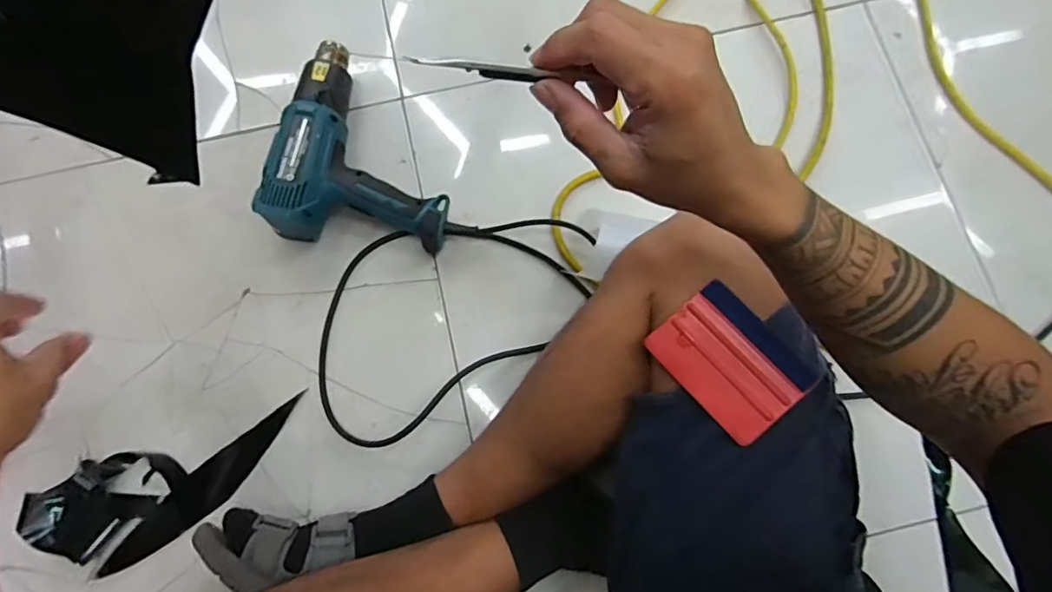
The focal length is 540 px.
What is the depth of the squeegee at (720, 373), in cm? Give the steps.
Edges: (680, 309), (784, 416)
Real size ~ 10.6 cm
Size in pixels = sqrt((784 - 680)**2 + (416 - 309)**2) = 149 px
Distance = focal length * real size / size in pixels = 540 * 10.6 / 149 = 38.4 cm
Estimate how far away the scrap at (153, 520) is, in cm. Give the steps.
Edges: (36, 550), (305, 391)
Real size ~ 31.4 cm
Size in pixels = sqrt((305 - 36)**2 + (550 - 391)**2) = 312 px
Distance = focal length * real size / size in pixels = 540 * 31.4 / 312 = 54.3 cm
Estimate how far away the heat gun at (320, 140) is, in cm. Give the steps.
Edges: (318, 46), (318, 239)
Real size ~ 21.7 cm
Size in pixels = 239 - 46 = 193 px
Distance = focal length * real size / size in pixels = 540 * 21.7 / 193 = 60.7 cm
